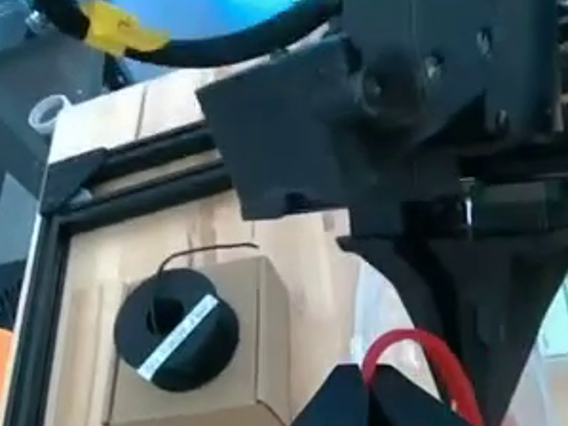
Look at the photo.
Could you tell me whether the black dial would fit into a gap 13 centimetres wide? Write 1 for yes and 0 for no.
1

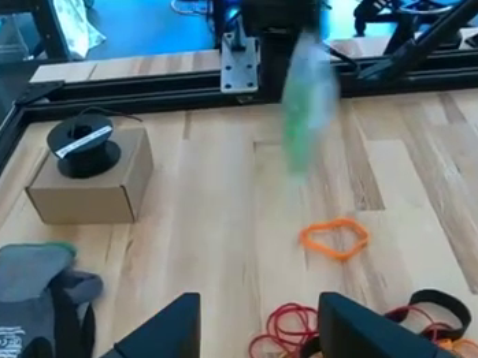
Could you tell me whether the tape roll would fit into a gap 2 centimetres wide? Write 1 for yes and 0 for no.
0

